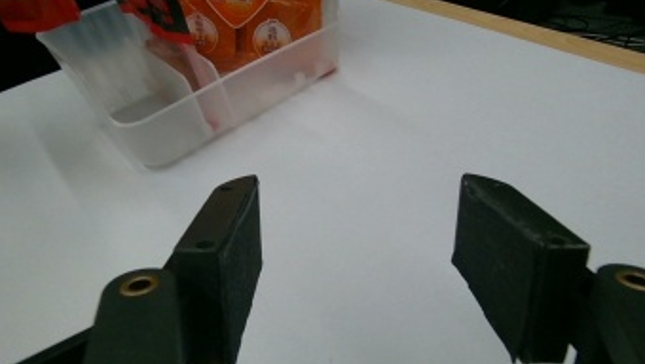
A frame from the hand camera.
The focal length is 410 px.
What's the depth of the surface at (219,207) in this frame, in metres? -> 0.087 m.
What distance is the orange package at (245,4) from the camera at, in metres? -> 0.370 m.
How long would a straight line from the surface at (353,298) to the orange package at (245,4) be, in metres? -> 0.279 m.
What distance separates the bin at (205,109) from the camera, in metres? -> 0.325 m.
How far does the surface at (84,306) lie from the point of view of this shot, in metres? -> 0.248 m.
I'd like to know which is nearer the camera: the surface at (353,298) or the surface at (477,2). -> The surface at (353,298).
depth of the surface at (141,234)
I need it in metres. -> 0.285 m.
